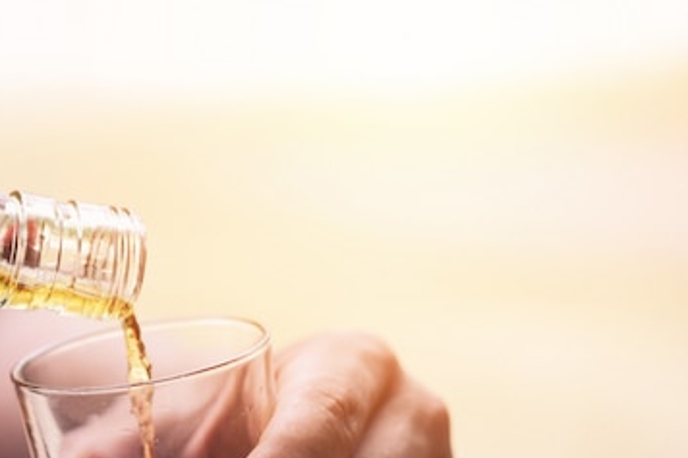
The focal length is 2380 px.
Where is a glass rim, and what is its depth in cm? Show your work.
Position in the image: (145, 331)
Endpoints: (12, 377), (269, 335)
Apparent size = sqrt((269 - 12)^2 + (377 - 335)^2) = 260 px
True size ≈ 7.0 cm
Distance = focal length * true size / apparent size = 2380 * 7.0 / 260 = 64.1 cm
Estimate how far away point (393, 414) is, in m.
0.677
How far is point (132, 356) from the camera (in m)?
0.642
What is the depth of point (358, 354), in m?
0.687
